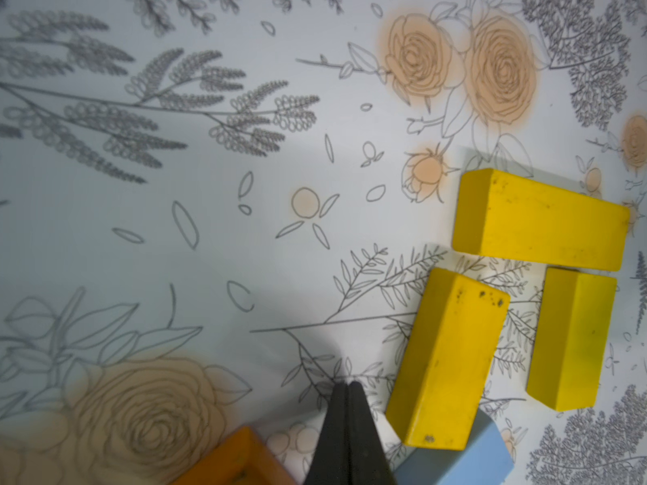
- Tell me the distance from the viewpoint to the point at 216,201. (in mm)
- I'd say 81 mm.
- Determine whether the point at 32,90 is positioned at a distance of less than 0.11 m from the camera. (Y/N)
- Y
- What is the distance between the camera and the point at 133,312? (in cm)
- I'd say 7.8 cm.
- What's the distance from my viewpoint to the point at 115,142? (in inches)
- Approximately 2.9 in.
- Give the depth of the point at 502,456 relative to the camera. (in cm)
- 10.4 cm.
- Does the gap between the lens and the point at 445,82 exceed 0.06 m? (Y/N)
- Y
